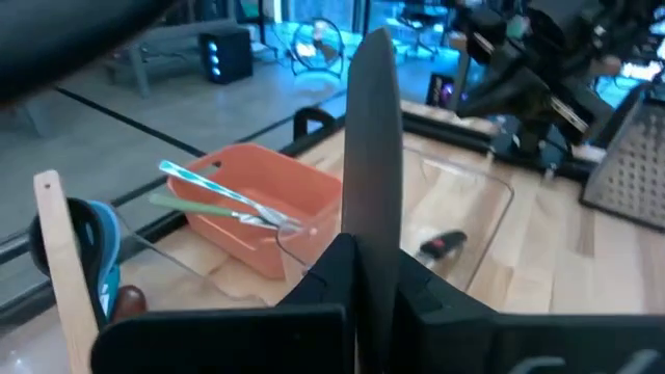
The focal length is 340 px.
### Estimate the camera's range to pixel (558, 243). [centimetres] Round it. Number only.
47

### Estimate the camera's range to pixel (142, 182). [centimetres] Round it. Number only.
205

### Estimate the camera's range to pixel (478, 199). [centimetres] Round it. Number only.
55

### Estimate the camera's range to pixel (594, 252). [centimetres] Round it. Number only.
46

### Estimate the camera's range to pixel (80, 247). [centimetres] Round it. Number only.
29

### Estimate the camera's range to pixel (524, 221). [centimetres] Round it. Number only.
51

